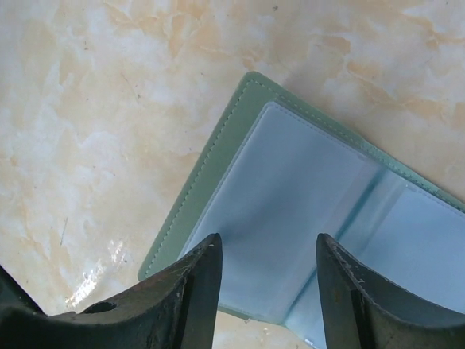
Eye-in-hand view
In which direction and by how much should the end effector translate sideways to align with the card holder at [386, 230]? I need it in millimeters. right: 54
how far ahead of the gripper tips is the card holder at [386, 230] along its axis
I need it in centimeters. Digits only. 0.9
